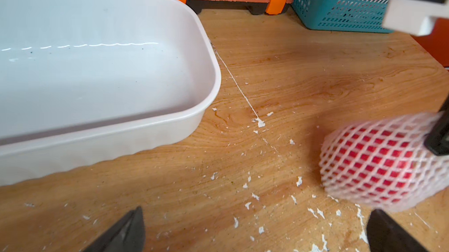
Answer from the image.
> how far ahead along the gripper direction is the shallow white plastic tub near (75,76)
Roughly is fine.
The shallow white plastic tub near (75,76): 15 centimeters.
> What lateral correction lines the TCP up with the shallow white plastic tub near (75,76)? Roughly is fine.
19 centimeters to the left or so.
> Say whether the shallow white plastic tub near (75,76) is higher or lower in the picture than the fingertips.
The shallow white plastic tub near (75,76) is higher in the picture.
